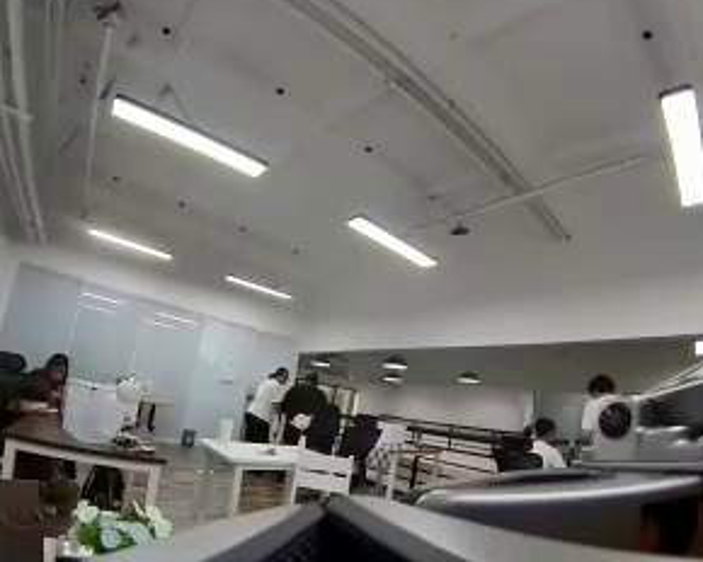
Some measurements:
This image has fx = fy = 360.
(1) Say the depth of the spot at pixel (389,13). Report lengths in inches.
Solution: 78.9 inches
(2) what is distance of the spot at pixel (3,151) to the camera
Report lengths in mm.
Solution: 2306 millimeters
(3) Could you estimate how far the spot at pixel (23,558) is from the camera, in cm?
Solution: 38.9 centimeters
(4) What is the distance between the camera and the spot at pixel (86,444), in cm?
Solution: 138.2 centimeters
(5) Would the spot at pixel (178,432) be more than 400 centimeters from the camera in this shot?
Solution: Yes
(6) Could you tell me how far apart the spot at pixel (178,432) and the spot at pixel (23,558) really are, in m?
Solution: 5.302 meters
